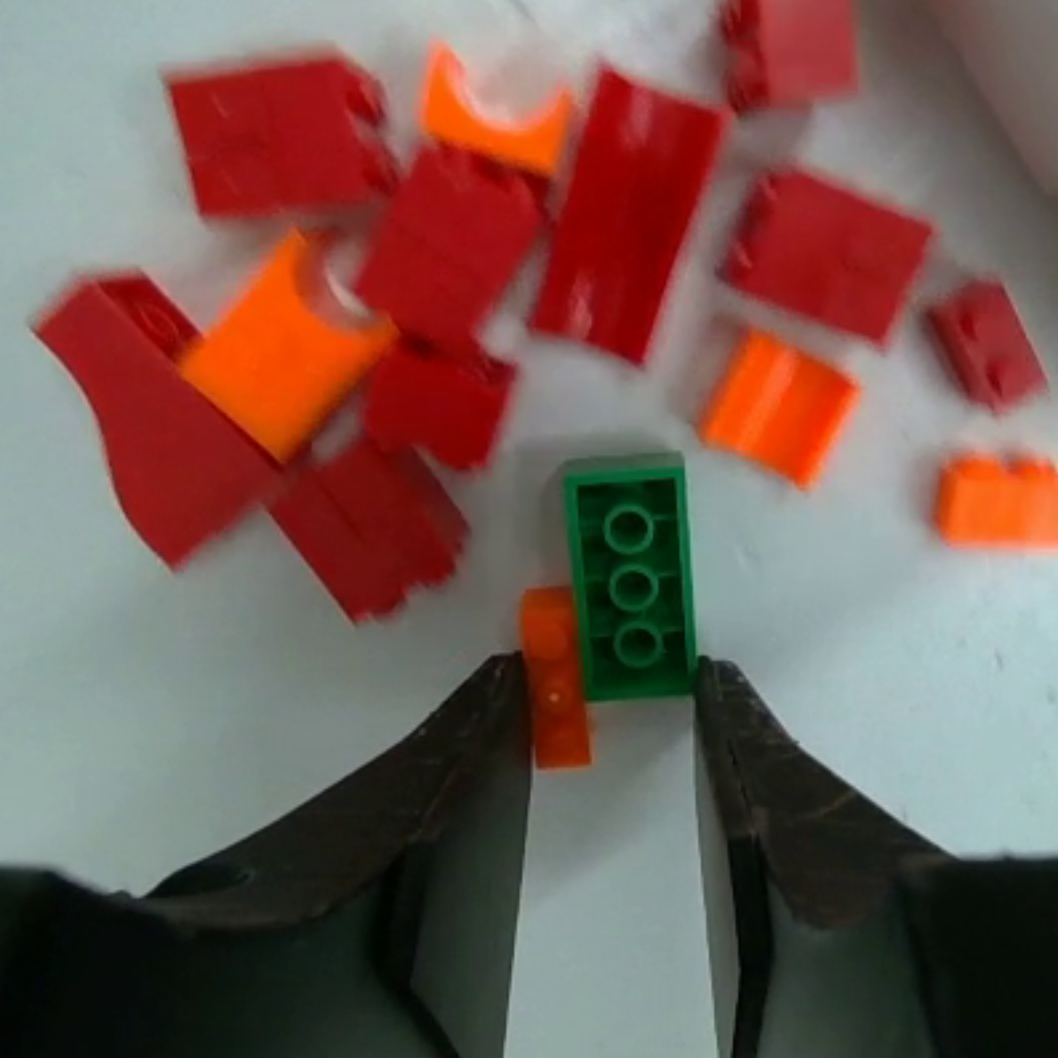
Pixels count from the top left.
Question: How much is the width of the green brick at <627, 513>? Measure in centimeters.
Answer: about 1.6 cm

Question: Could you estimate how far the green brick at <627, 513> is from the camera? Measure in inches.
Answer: about 5.4 in

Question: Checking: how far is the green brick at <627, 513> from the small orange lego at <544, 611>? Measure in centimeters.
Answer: about 1.7 cm

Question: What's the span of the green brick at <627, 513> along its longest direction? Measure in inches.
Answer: about 1.3 in

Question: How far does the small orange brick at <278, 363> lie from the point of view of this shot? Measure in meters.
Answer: about 0.122 m

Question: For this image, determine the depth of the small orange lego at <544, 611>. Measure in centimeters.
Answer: about 14.0 cm

